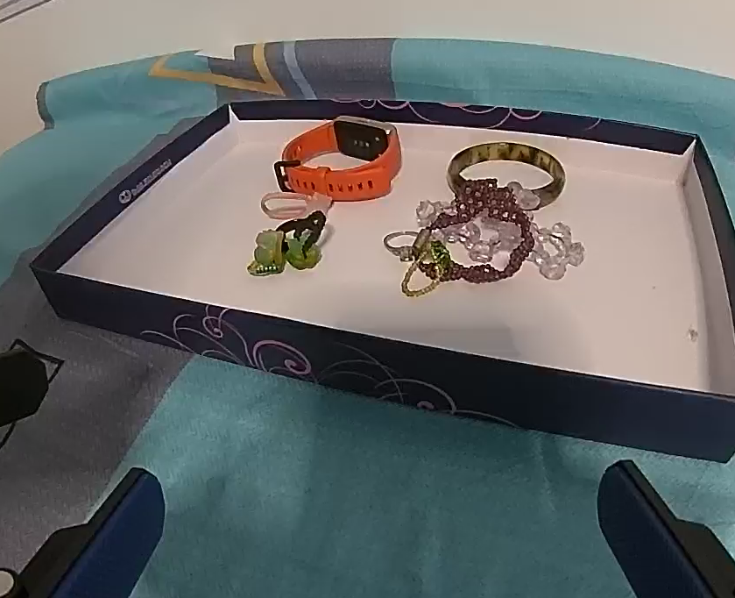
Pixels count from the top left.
The picture puts pixel <246, 243> at a depth of 10.2 inches.
Pixel <555, 505> is at a depth of 5.6 inches.
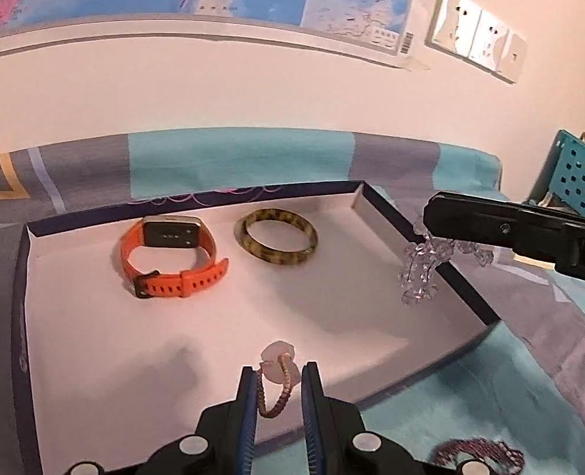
The picture puts pixel <263, 297> at a depth of 9.2 inches.
Pixel <321, 84> is at a depth of 14.4 inches.
